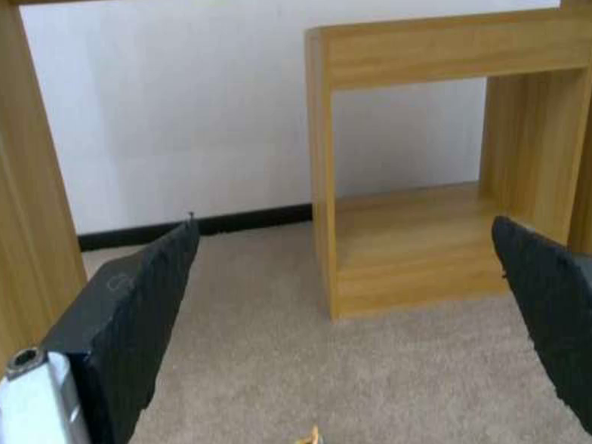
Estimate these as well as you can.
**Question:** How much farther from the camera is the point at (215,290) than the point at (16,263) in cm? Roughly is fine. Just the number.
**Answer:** 23

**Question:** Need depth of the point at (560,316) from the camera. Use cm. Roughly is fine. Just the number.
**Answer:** 9

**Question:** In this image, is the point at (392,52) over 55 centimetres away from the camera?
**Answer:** yes

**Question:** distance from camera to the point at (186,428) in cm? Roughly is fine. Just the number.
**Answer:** 64

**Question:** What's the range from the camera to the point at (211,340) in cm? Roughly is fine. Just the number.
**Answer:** 82

